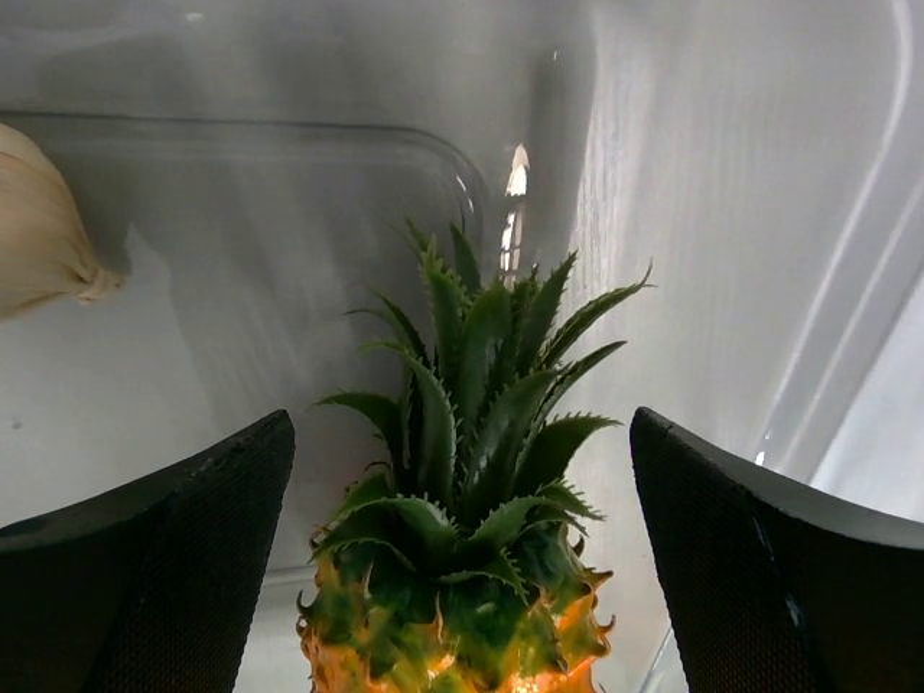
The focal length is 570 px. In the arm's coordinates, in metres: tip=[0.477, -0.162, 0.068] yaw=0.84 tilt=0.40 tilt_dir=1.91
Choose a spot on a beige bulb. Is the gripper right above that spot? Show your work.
Beige bulb: at (36, 217)
Going straight down, the gripper lands at: (455, 409)
Error right in the picture ≈ -0.096 m
Error up in the picture ≈ 0.048 m
Picture right, in the arm's axes = (cos(yaw), sin(yaw)) = (cos(0.84), sin(0.84)) = (0.667, 0.745)
Picture up, in the arm's axes = (-sin(yaw), cos(yaw)) = (-0.745, 0.667)
Move = error right × picture right + error up × picture up = -0.096 × (0.667, 0.745) + 0.048 × (-0.745, 0.667) = (-0.100, -0.040) m
Target = tip + move = (0.477, -0.162) + (-0.100, -0.040) = (0.377, -0.202) m
Length of the move = √((-0.100)² + (-0.040)²) = 0.108 m
Lined up (within 0.02 m)? 0.108 ≥ 0.02, so no
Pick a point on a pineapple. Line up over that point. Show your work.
Pineapple: at (477, 433)
Going straight down, the gripper lands at: (455, 409)
Error right in the picture ≈ 0.003 m
Error up in the picture ≈ 0.000 m
Picture right, in the arm's axes = (cos(yaw), sin(yaw)) = (cos(0.84), sin(0.84)) = (0.667, 0.745)
Picture up, in the arm's axes = (-sin(yaw), cos(yaw)) = (-0.745, 0.667)
Move = error right × picture right + error up × picture up = 0.003 × (0.667, 0.745) + 0.000 × (-0.745, 0.667) = (0.002, 0.002) m
Target = tip + move = (0.477, -0.162) + (0.002, 0.002) = (0.479, -0.160) m
Length of the move = √(0.002² + 0.002²) = 0.003 m
Lined up before moving (within 0.02 m)? 0.003 < 0.02, so yes
